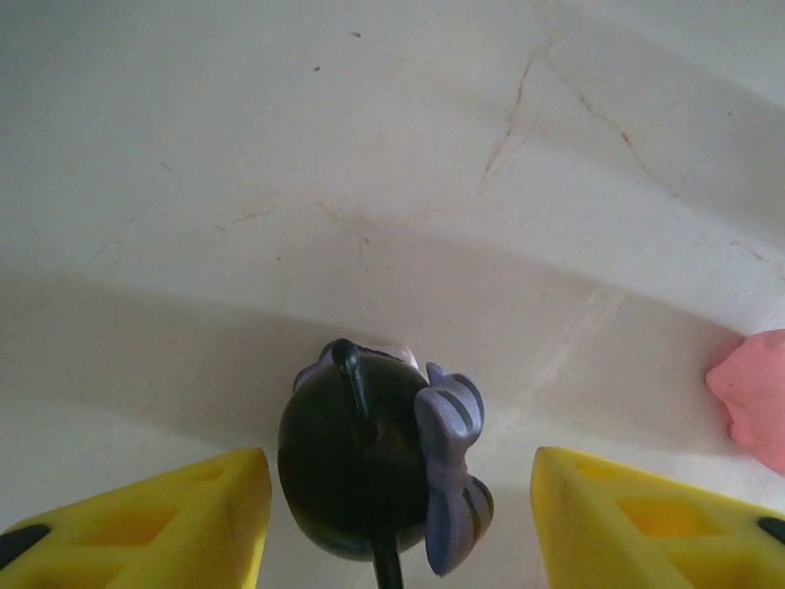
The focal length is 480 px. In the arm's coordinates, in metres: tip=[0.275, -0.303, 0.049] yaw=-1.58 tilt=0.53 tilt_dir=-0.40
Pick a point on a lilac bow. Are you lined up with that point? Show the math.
Lilac bow: pixel (448, 408)
Spot straight below the gripper: (401, 473)
Error right in the picture ≈ 0.003 m
Error up in the picture ≈ 0.017 m
Picture right, in the arm's axes = (cos(yaw), sin(yaw)) = (cos(-1.58), sin(-1.58)) = (-0.009, -1.000)
Picture up, in the arm's axes = (-sin(yaw), cos(yaw)) = (1.000, -0.009)
Move = error right · picture right + error up · picture up = 0.003 · (-0.009, -1.000) + 0.017 · (1.000, -0.009) = (0.017, -0.003) m
Target = tip + move = (0.275, -0.303) + (0.017, -0.003) = (0.292, -0.306) m
Length of the move = √(0.017² + (-0.003)²) = 0.017 m
Lined up (within 0.02 m)? 0.017 < 0.02, so yes
